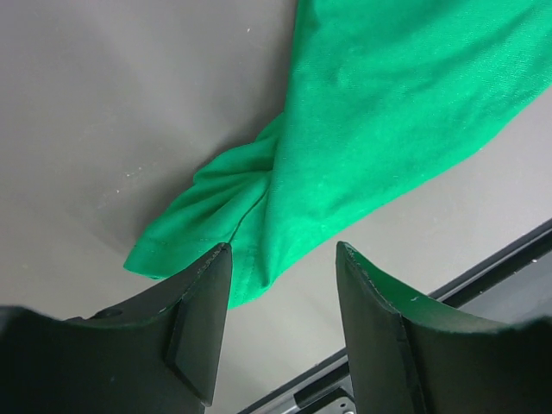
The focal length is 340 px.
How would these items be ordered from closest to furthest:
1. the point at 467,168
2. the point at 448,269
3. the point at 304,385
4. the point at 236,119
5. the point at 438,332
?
the point at 438,332 < the point at 236,119 < the point at 467,168 < the point at 448,269 < the point at 304,385

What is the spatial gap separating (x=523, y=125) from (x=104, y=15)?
0.28 meters

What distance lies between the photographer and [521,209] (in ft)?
0.94

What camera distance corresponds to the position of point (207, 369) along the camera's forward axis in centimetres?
10.4

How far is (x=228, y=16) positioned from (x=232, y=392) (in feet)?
1.01

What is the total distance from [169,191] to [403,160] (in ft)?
0.47

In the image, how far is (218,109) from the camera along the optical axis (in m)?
0.19

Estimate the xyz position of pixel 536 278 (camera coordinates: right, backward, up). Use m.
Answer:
(0.257, -0.335, -0.071)

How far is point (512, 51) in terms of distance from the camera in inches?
7.50

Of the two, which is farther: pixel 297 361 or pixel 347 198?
pixel 297 361

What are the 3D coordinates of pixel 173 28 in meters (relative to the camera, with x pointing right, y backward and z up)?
(-0.053, -0.166, 0.089)

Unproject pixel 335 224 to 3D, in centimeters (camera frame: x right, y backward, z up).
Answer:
(3.5, -21.6, -1.1)

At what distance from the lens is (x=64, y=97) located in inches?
6.67

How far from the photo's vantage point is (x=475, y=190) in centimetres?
26.4

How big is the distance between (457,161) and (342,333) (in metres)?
0.18

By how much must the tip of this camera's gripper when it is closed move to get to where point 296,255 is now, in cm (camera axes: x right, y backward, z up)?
(0.9, -7.0, -1.2)

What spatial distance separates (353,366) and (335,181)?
0.354ft

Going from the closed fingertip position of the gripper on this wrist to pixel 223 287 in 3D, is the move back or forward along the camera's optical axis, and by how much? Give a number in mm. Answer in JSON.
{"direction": "back", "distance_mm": 18}

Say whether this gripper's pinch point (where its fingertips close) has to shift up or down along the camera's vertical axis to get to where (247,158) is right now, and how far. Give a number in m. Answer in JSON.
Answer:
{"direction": "up", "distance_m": 0.047}

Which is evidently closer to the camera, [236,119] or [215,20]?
[215,20]

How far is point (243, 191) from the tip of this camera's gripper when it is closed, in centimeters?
5.4

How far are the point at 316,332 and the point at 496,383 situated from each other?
0.28m

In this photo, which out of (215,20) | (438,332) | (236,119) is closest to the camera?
(438,332)

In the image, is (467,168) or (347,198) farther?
(467,168)

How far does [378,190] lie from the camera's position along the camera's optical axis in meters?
0.21

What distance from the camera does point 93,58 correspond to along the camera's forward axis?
0.16 meters

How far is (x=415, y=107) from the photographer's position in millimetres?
187
